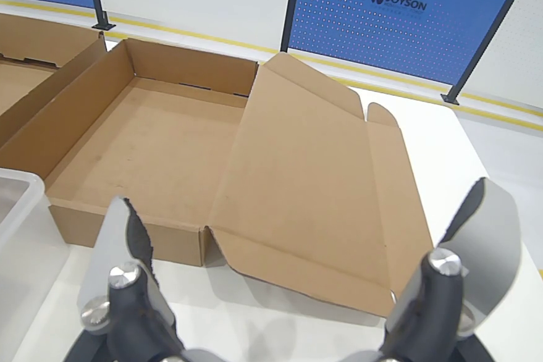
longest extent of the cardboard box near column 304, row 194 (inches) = 19.0
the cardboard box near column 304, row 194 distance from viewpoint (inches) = 13.1
